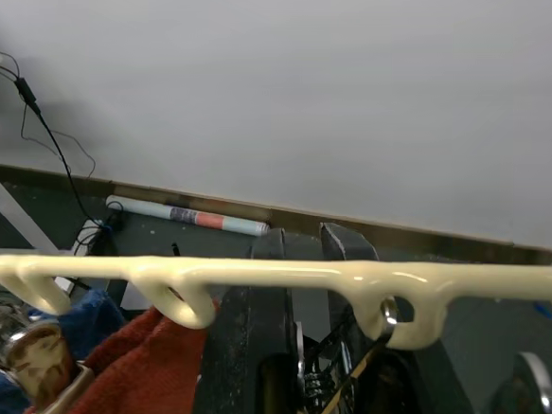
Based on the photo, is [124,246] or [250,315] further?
[124,246]

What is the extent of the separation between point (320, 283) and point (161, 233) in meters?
1.185

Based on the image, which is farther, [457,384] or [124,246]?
[124,246]

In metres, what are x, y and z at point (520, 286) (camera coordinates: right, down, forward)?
(0.045, 0.015, 0.068)

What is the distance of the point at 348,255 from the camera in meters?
0.082

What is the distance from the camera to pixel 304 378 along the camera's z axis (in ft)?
0.234

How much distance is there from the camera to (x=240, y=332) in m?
0.062

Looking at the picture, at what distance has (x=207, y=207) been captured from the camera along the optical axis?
117.8cm

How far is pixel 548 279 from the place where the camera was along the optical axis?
68 millimetres

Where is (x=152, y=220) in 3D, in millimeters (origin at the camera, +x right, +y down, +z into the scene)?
(-409, 43, 1227)

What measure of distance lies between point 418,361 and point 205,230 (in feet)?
3.735

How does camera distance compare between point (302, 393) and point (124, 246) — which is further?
point (124, 246)

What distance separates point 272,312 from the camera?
6.5cm

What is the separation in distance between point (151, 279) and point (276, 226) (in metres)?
1.075

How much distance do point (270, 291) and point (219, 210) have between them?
1.122m

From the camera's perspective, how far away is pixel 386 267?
69mm

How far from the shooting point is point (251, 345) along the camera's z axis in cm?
6.0

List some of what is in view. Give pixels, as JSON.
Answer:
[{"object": "metal clip", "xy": [332, 386]}]
